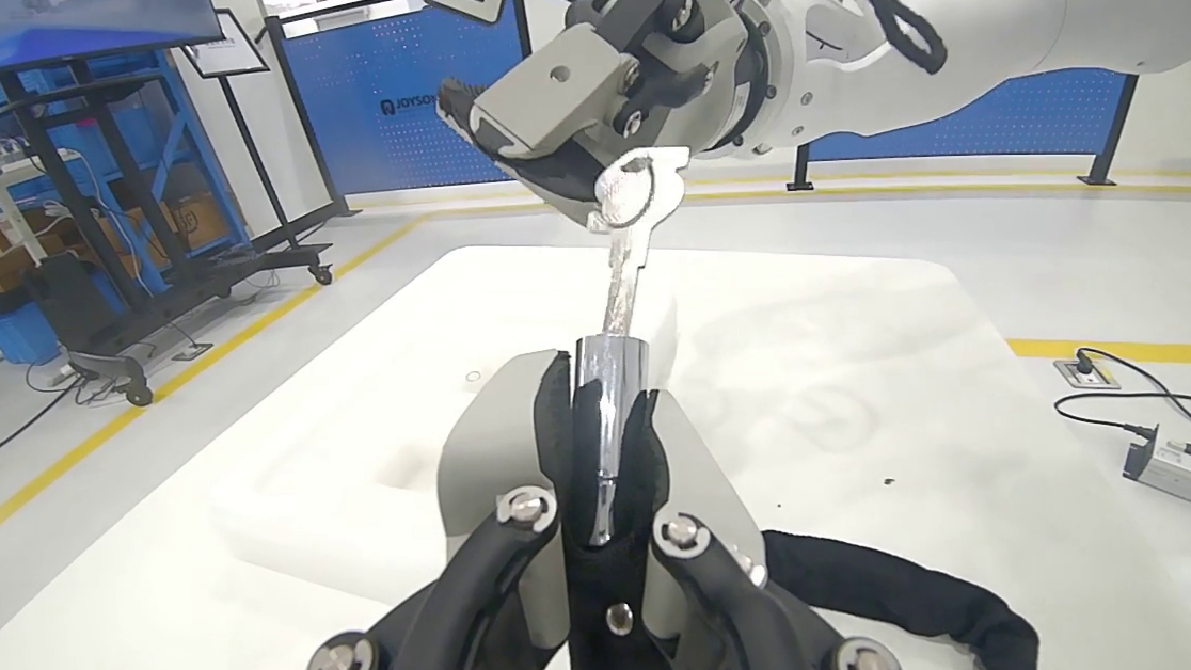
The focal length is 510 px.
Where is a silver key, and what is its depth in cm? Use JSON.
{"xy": [642, 187], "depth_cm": 12.0}
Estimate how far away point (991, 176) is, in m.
2.62
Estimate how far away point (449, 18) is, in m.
2.66
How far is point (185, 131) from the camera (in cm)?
238.7
